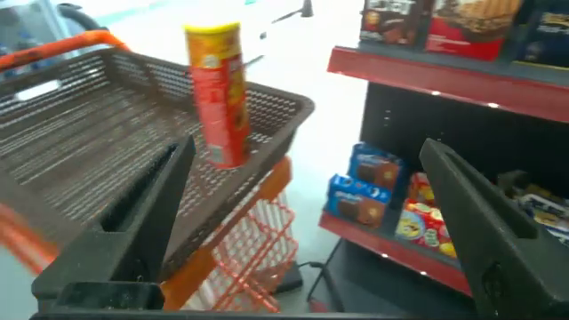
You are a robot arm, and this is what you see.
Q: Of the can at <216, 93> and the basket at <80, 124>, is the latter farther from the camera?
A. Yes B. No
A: A
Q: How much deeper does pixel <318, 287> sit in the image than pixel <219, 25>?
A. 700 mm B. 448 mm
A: A
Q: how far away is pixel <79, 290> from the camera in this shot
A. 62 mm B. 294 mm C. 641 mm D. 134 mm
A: A
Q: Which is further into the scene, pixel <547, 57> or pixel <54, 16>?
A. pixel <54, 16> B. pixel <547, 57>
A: A
